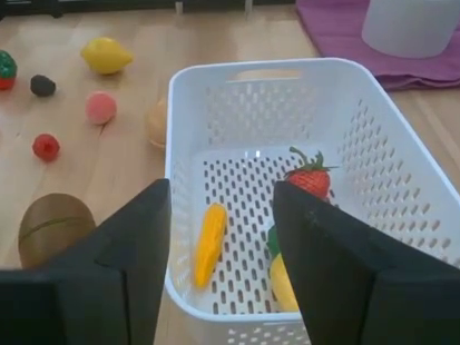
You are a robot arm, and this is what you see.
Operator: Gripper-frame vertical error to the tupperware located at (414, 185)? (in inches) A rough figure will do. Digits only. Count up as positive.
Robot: -2
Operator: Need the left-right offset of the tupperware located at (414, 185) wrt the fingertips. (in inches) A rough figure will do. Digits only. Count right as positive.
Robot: 5
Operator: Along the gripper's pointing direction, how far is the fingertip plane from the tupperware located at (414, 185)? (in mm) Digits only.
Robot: 104
